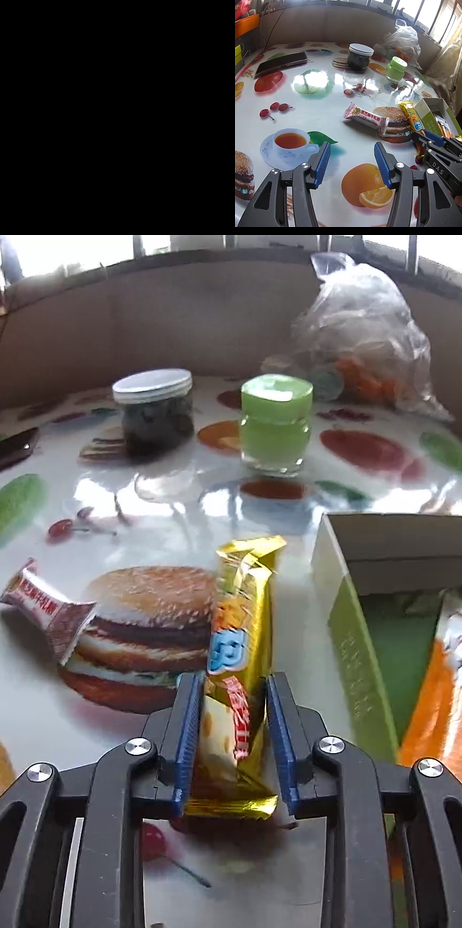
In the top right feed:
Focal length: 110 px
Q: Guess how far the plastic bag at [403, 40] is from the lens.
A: I'd estimate 0.327 metres.
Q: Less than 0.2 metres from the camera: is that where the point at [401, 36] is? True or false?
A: False.
